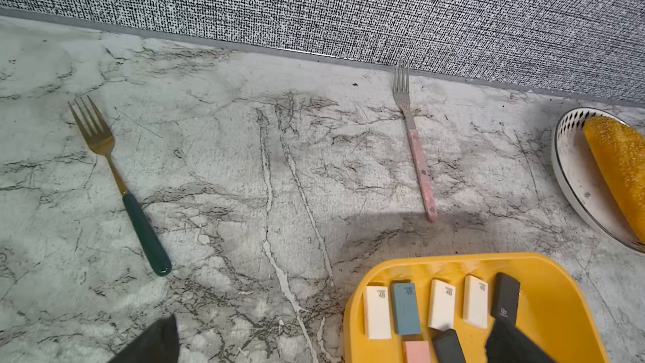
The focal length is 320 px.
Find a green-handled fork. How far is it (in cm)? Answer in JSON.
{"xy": [93, 127], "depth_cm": 32.6}
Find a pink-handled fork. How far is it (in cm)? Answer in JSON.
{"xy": [401, 74], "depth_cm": 45.8}
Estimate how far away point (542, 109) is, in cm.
50.1
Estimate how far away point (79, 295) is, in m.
0.269
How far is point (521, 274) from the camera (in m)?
0.344
